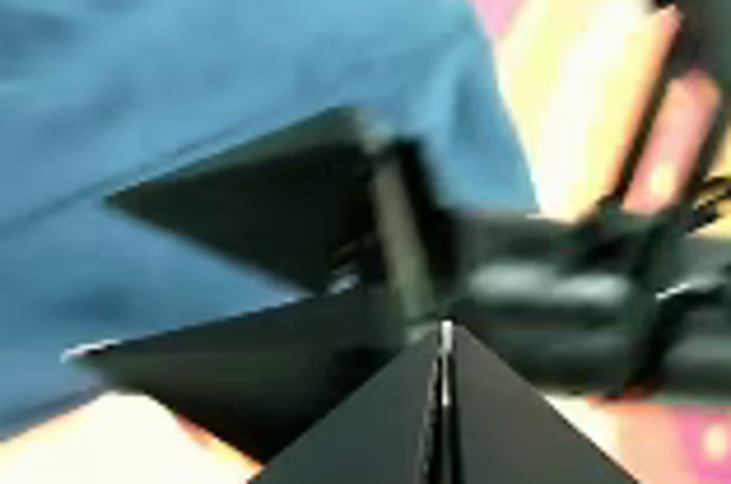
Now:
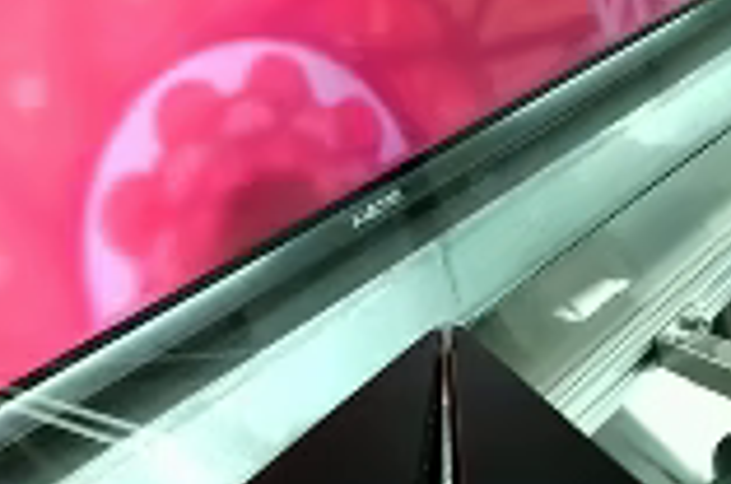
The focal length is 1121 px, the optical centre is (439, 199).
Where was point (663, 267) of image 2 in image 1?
out of view
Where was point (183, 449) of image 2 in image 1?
out of view
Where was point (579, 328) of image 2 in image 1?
out of view
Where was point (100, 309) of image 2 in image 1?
out of view
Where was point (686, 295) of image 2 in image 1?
out of view
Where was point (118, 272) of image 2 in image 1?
out of view
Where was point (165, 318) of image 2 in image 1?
out of view
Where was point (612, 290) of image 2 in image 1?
out of view
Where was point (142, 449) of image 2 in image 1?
out of view
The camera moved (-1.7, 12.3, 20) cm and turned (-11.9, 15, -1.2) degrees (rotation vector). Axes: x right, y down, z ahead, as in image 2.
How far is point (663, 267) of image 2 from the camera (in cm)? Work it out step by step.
Match in image 1: out of view, so can't triangulate
Depth ≈ 57.2 cm
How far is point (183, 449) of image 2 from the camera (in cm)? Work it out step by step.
Match in image 1: out of view, so can't triangulate
Depth ≈ 37.4 cm
